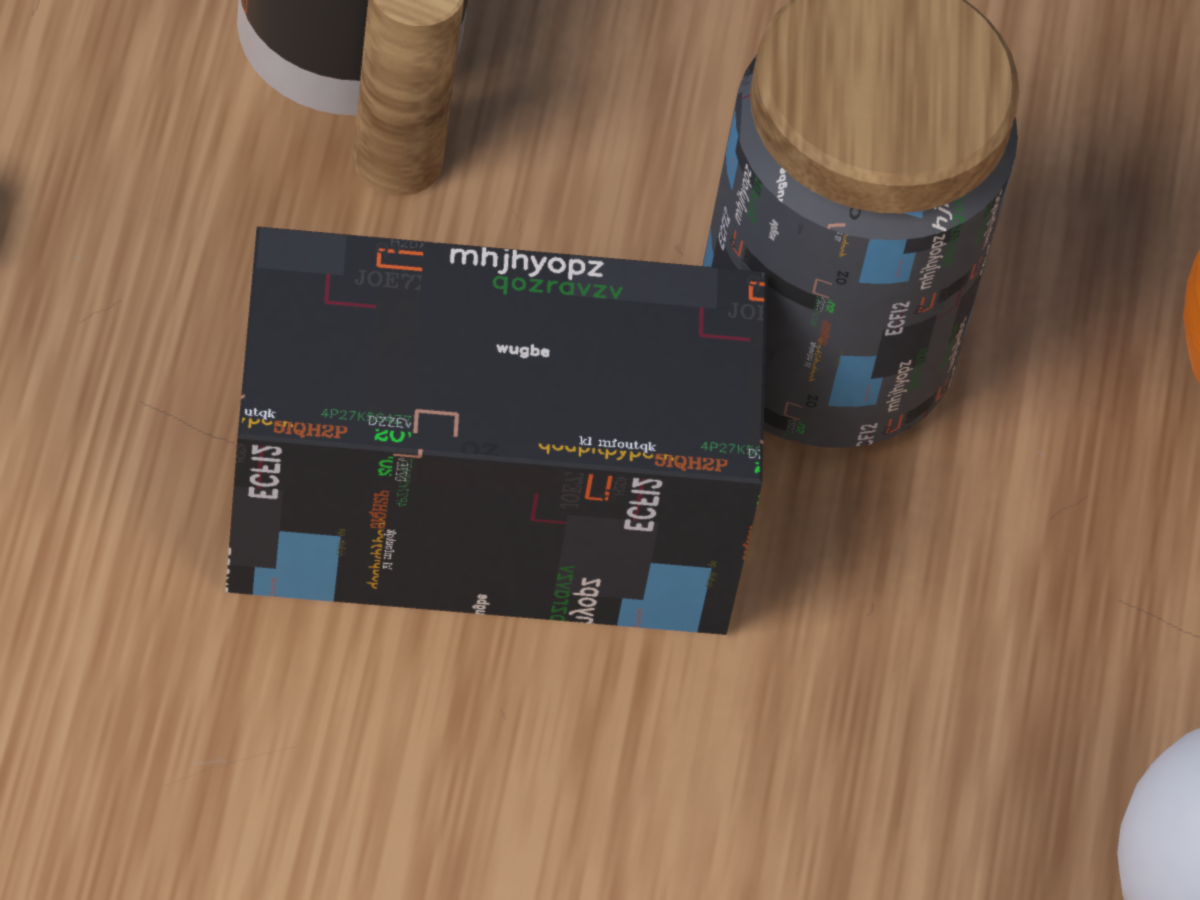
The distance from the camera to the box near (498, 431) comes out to 1.21 m.
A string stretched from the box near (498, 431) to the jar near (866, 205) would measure 0.10 m.
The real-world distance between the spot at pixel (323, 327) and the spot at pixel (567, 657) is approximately 0.11 m.
